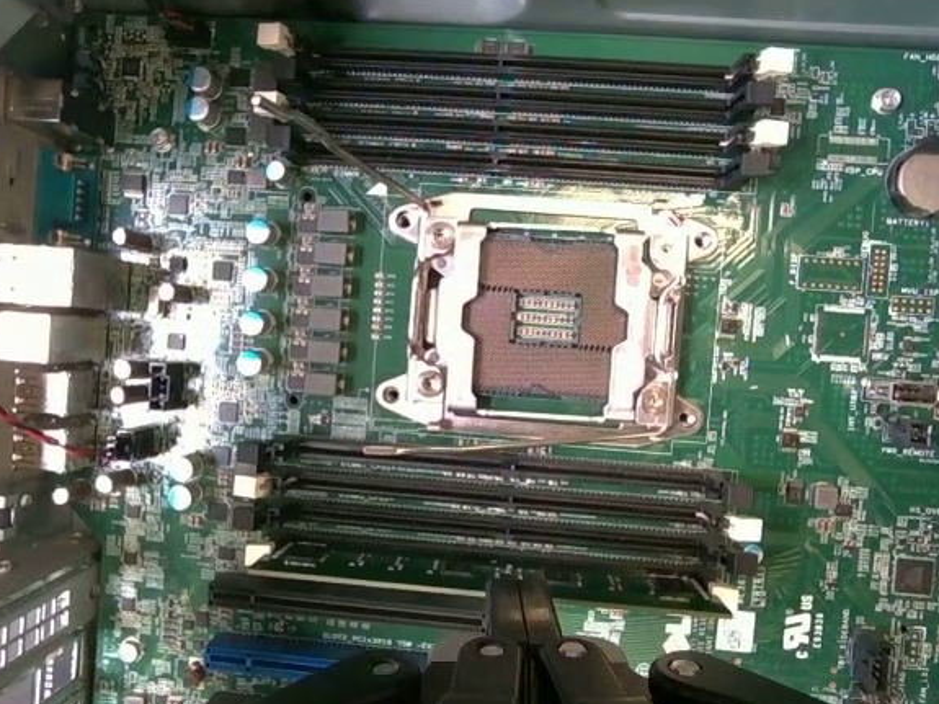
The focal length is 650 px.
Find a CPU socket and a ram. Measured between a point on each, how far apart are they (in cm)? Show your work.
CPU socket: pixel (544, 334), depth: about 20.4 cm
Ram: pixel (471, 562), depth: about 20.4 cm
Difference across the image: about 7.6 cm
Depth difference = 20.4 - 20.4 = 0.0 cm
Straight-line distance = sqrt(difference across the image^2 + depth difference^2) = sqrt(7.6^2 + 0.0^2) = 7.6 cm
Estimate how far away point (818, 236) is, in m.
0.199
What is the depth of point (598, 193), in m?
0.202
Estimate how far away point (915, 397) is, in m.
0.188
